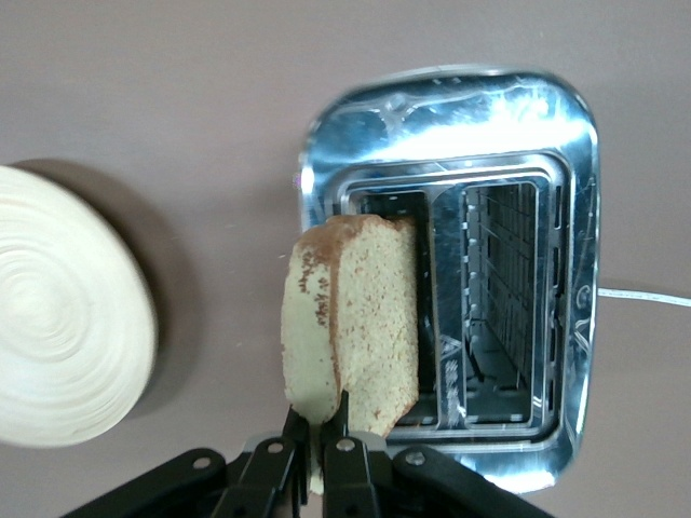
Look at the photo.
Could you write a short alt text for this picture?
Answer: A robot gripper holds a slice of bread beside a shiny metal toaster, with a round white ridged object to the left.
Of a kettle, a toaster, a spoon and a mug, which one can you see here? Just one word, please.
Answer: Toaster
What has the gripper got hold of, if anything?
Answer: It is holding a thick slice of bread.
How far away from the viewer does the toaster at <540, 130> sit? A rough figure will do. Don't use digits.
Answer: eight inches
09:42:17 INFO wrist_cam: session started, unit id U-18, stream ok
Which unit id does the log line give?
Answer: The log line gives the unit id as U-18.
